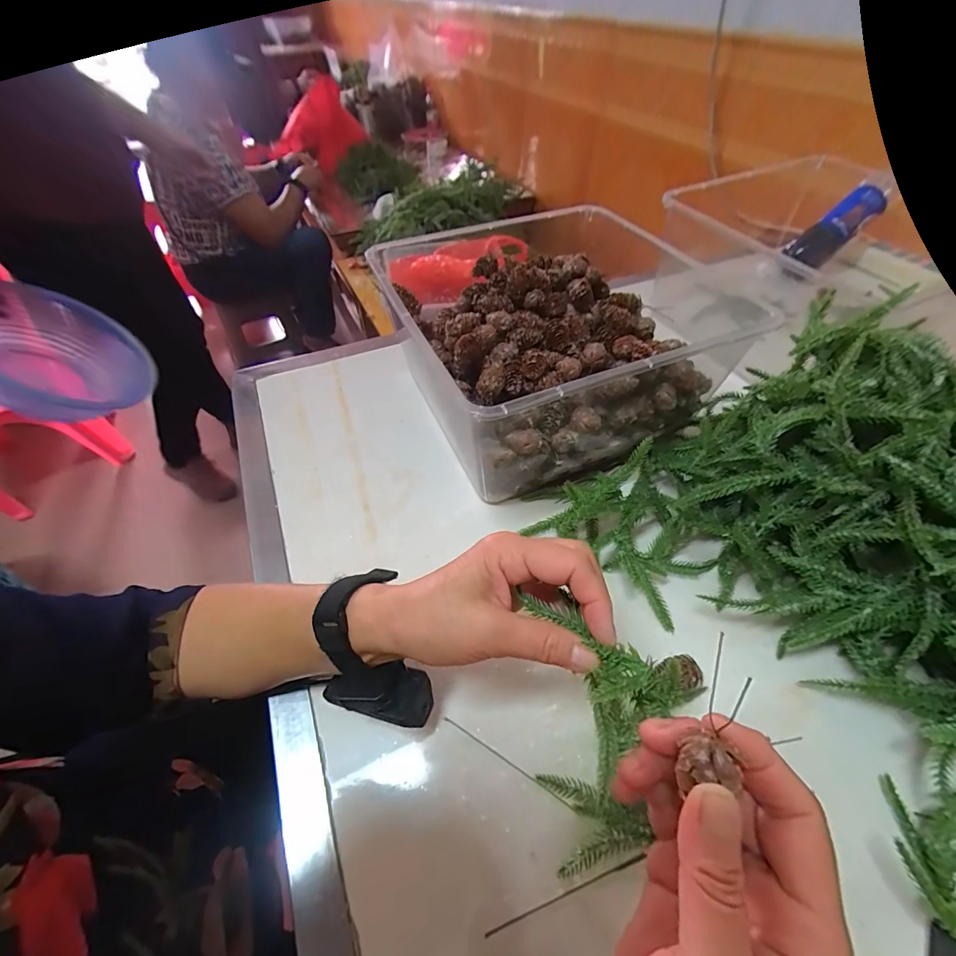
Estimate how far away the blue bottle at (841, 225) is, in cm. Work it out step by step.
Edges: (795, 262), (884, 189)
Real size ≈ 18.0 cm
Size in the image = √((884 − 795)² + (262 − 189)²) = 115 px
Focal length ≈ 410 px
Distance from the camera = focal length × real size ÷ size in the image = 410 × 18.0 ÷ 115 = 64.2 cm
